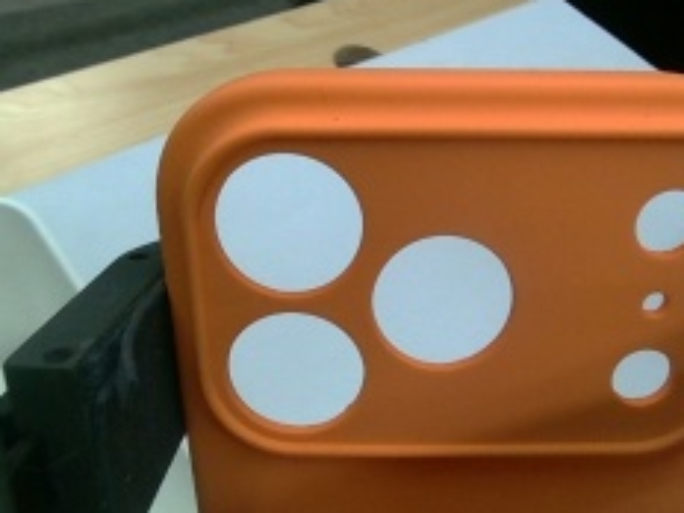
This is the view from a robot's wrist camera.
depth of the spot at <552, 484>
(in inches) Answer: approximately 3.3 inches
Which of the spot at <86, 33> and the spot at <187, 396> is the camera farther from? Answer: the spot at <86, 33>
From the camera, how far is the spot at <178, 349>? (in inches) Answer: approximately 3.3 inches
Is the spot at <423, 266> located more distant from the camera compared to the spot at <22, 299>? Answer: yes
